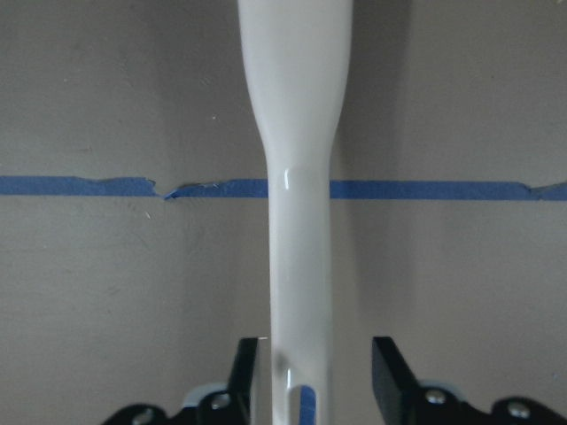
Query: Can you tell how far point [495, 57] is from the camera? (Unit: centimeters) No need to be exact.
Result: 19 centimeters.
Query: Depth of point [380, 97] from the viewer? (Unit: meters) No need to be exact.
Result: Roughly 0.19 meters from the viewpoint.
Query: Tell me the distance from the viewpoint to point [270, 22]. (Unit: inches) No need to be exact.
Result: The depth is 5 inches.
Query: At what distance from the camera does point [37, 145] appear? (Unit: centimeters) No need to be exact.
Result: It's about 20 centimeters away.
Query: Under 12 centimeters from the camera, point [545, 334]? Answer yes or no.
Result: No.
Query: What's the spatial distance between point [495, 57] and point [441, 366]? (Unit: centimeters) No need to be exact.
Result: It's about 17 centimeters.
